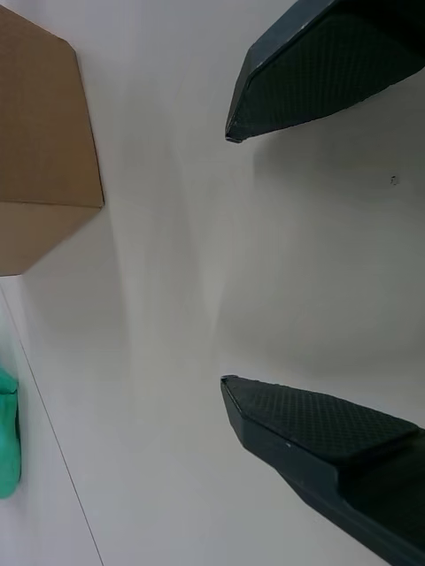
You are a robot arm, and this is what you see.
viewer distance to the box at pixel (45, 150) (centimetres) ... 15.9
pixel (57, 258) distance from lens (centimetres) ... 22.1
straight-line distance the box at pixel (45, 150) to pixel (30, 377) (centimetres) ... 19.7
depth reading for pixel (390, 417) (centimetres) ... 7.2
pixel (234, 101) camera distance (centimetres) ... 8.9
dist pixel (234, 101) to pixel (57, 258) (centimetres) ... 17.2
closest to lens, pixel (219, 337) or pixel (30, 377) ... pixel (219, 337)
